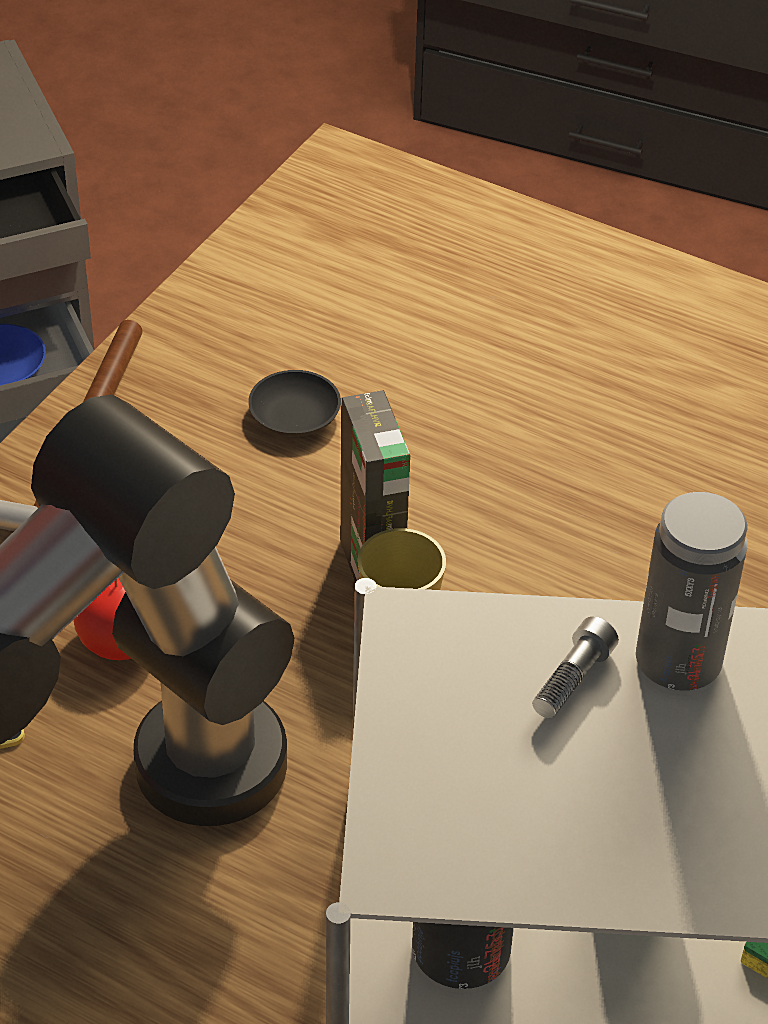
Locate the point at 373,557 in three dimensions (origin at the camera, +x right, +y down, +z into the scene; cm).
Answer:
(-0.9, 4.0, 189.0)

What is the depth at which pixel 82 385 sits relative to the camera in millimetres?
2159

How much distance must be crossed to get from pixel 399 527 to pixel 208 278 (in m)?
0.506

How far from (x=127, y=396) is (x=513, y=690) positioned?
2.371ft

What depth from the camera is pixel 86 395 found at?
2.119 m

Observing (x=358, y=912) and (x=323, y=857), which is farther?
(x=323, y=857)

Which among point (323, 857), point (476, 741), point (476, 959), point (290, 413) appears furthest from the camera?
point (290, 413)

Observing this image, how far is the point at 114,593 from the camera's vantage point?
1865mm

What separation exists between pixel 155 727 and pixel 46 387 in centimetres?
131.2

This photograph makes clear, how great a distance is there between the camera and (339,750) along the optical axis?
6.053 feet

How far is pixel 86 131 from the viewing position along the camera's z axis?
145.96 inches

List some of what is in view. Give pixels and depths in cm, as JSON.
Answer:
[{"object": "box", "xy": [371, 472], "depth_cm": 183.6}, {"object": "jar", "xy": [691, 590], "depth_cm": 148.7}]

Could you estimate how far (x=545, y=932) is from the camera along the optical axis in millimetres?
1715

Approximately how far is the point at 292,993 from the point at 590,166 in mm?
2255

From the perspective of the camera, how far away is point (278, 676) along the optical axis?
1720 millimetres

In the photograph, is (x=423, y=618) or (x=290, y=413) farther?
(x=290, y=413)

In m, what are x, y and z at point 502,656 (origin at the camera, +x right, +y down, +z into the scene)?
(0.088, 0.108, 1.592)

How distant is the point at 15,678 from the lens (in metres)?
1.550
